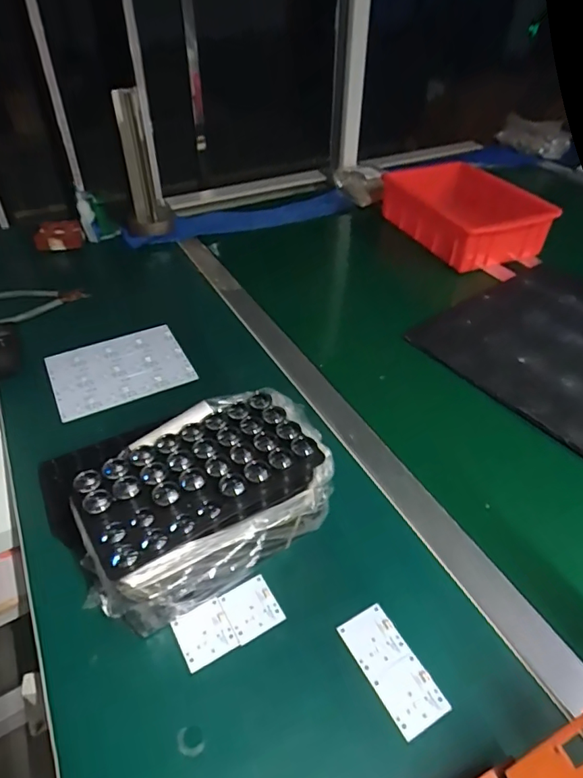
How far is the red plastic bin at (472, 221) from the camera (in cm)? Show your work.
Edges: (382, 176), (539, 253)
Real size ≈ 32.8 cm
Apparent size = √((539 - 382)² + (253 - 176)²) = 175 px
Focal length ≈ 500 px
Distance from the camera = focal length · real size / apparent size = 500 · 32.8 / 175 = 93.7 cm
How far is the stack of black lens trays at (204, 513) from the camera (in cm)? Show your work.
Edges: (57, 539), (321, 435)
Real size ≈ 25.9 cm
Apparent size = √((321 - 57)² + (539 - 435)²) = 284 px
Distance from the camera = focal length · real size / apparent size = 500 · 25.9 / 284 = 45.6 cm
